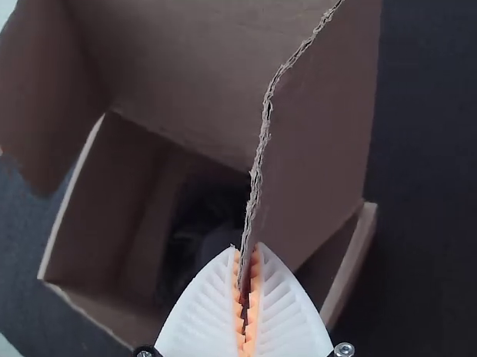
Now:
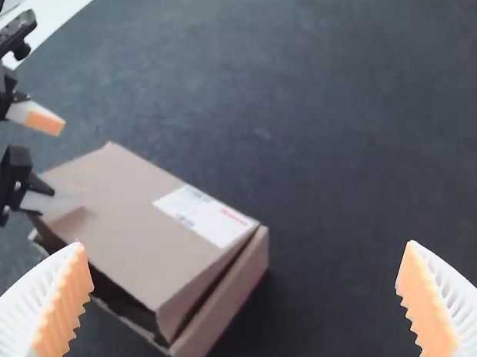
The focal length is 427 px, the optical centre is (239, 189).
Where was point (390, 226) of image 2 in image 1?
out of view
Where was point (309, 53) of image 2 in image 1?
out of view
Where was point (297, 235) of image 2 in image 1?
[411, 187]
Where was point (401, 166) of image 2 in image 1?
out of view
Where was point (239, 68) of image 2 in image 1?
out of view
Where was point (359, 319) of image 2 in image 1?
out of view
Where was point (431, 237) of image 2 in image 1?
out of view
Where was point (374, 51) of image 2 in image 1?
out of view
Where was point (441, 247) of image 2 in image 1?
out of view
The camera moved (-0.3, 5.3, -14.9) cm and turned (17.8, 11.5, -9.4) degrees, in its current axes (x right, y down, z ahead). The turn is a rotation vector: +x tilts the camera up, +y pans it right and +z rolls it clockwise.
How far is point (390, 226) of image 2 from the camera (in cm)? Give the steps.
In image 1: out of view, so can't triangulate
Depth by eye ≈ 42.1 cm
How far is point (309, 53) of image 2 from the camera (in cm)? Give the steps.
In image 1: out of view, so can't triangulate
Depth by eye ≈ 57.3 cm
